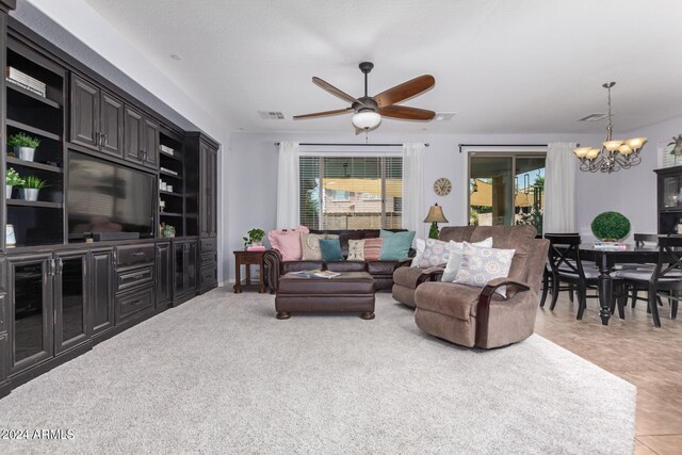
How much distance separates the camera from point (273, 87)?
14.9 feet

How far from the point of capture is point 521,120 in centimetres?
594

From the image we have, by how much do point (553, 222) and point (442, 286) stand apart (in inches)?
183

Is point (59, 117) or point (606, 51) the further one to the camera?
point (606, 51)

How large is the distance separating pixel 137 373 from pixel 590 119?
272 inches

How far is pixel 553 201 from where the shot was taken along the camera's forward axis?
6.59 meters

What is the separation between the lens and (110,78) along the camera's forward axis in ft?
12.3

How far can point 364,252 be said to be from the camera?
579cm

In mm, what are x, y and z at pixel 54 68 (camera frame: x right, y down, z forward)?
(-2068, -1148, 2609)

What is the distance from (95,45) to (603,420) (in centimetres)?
427

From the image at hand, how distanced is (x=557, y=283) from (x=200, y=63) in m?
4.69

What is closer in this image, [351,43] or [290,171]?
[351,43]

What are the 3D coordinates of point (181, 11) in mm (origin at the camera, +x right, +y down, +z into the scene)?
(-1285, -1745, 2912)

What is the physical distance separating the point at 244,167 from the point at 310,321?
3.92 metres

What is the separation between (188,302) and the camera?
4.75 meters

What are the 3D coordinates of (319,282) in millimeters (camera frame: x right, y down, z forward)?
(-230, 582, 3793)

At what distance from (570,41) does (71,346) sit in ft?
16.2

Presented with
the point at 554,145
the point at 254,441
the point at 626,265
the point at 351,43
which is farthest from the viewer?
the point at 554,145

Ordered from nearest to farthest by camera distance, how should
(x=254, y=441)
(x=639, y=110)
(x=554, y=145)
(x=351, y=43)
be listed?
(x=254, y=441), (x=351, y=43), (x=639, y=110), (x=554, y=145)

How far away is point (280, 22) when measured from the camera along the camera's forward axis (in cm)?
306

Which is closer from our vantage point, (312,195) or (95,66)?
(95,66)

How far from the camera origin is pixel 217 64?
12.7 feet

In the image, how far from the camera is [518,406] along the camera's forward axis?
6.22 feet
